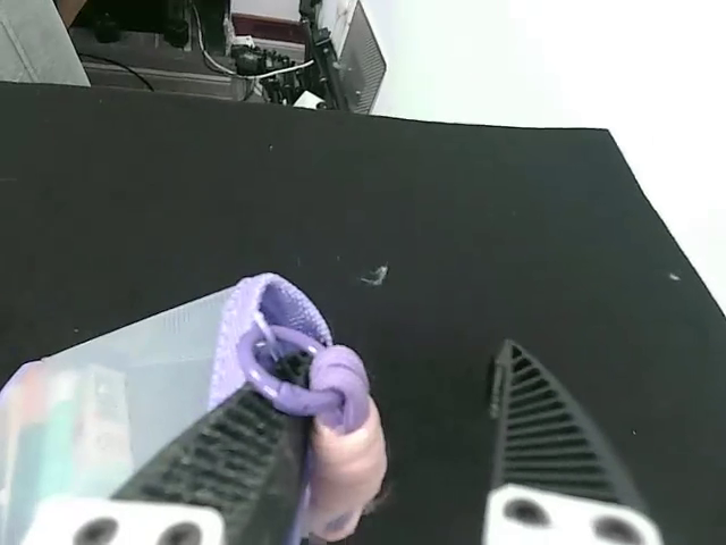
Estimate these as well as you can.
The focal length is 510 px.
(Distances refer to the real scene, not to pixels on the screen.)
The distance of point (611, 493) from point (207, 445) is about 6.7cm.
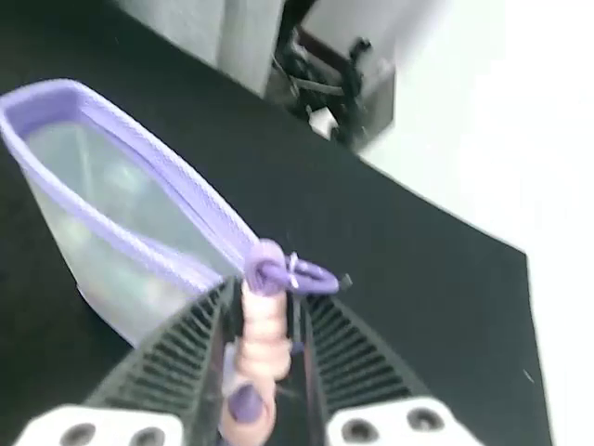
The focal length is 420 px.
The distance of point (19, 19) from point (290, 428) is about 40.4cm.
